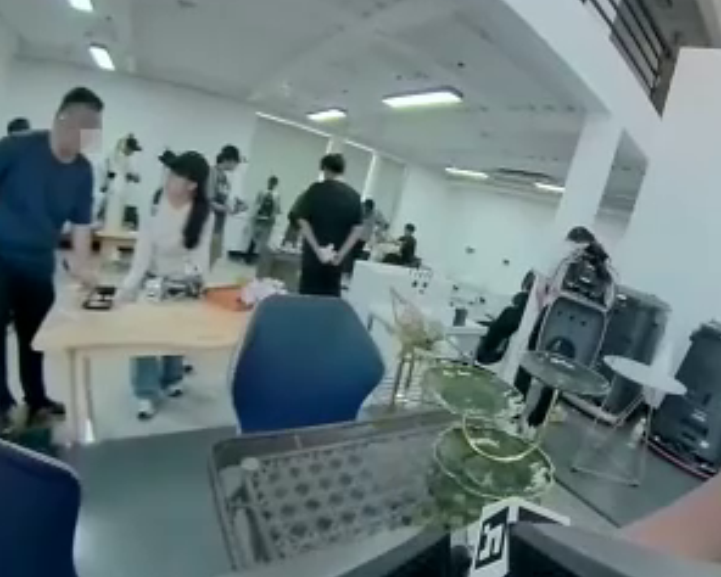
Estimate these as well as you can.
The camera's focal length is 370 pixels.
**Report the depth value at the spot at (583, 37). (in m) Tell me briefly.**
From the viewpoint of this photo, the spot at (583, 37) is 1.979 m away.

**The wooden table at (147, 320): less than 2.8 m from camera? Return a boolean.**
true

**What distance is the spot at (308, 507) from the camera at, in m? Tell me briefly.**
Measured from the camera, the spot at (308, 507) is 0.549 m away.

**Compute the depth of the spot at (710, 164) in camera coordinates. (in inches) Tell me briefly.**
The spot at (710, 164) sits 89.4 in from the camera.

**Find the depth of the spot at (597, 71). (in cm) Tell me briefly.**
The z-distance from the camera to the spot at (597, 71) is 213.5 cm.

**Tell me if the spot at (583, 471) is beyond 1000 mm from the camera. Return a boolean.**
true

